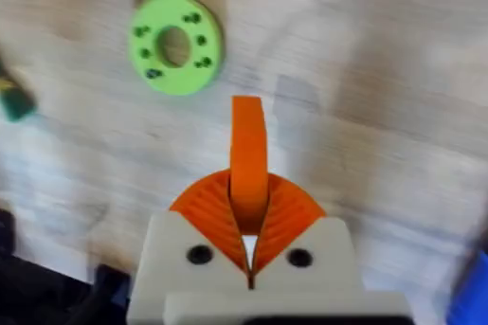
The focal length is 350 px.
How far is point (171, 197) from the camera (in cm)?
40.1
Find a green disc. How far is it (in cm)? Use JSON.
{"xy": [163, 14], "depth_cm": 31.3}
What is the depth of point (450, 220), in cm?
34.9
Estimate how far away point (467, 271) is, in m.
0.362
